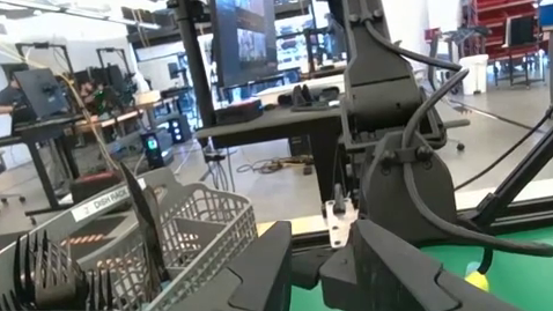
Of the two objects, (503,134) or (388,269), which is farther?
(503,134)

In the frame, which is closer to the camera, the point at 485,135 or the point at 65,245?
the point at 65,245

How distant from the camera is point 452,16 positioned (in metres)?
4.83

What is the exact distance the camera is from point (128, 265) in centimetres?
40.7

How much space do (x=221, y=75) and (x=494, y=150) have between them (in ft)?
10.11

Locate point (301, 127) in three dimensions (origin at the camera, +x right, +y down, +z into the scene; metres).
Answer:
(0.072, -0.077, 1.066)

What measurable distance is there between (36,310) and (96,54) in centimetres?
526.4

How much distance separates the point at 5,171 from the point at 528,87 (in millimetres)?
6570

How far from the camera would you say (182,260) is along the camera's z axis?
1.573 feet

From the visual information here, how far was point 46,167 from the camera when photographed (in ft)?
12.55

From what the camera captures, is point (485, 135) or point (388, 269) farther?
point (485, 135)

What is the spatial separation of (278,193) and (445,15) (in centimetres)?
348.0

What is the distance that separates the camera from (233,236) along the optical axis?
438 millimetres

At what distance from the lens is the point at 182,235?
473 millimetres

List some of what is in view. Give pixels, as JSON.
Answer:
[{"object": "wire basket", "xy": [199, 232]}]

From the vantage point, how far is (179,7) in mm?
1094

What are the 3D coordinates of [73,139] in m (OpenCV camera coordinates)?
(-2.031, -0.157, 3.851)

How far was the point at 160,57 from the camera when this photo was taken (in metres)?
5.20
